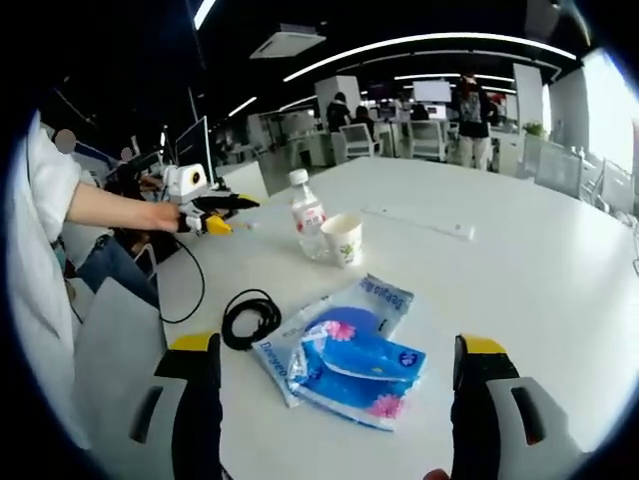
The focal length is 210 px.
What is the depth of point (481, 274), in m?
0.299
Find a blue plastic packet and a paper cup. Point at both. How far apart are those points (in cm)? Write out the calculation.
Blue plastic packet: at (351, 372), depth ≈ 18.7 cm
Paper cup: at (337, 242), depth ≈ 35.2 cm
Offset in the image plane ≈ 13.5 cm
Depth offset = 35.2 - 18.7 = 16.5 cm
Straight-line distance = sqrt(offset in the image plane^2 + depth offset^2) = sqrt(13.5^2 + 16.5^2) = 21.3 cm
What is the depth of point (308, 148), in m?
4.376
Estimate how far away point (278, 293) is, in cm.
36.2
